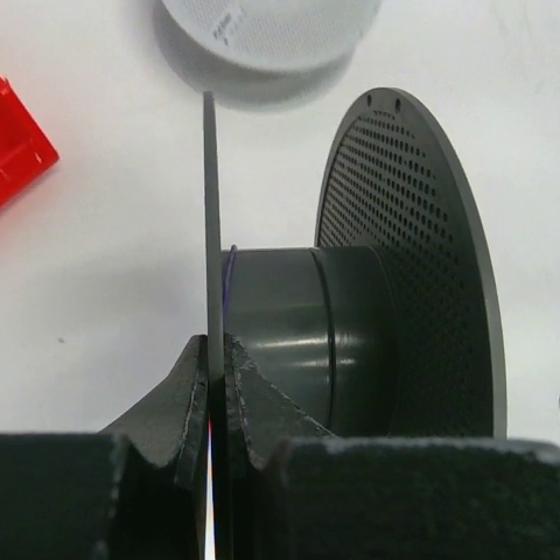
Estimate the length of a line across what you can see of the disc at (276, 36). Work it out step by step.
Actual size ≈ 14.3 cm
Opposite edges: (189, 36), (363, 36)
Size in the image = 363 - 189 = 174 px
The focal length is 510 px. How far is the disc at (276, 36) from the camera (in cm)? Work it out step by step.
Distance from the camera = focal length × actual size / size in the image = 510 × 14.3 / 174 = 41.9 cm
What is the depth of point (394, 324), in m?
0.17
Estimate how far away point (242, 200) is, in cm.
44.7
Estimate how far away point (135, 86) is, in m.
0.46
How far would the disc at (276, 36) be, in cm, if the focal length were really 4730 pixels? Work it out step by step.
Distance from the camera = focal length × actual size / size in the image = 4730 × 14.3 / 174 = 388.7 cm
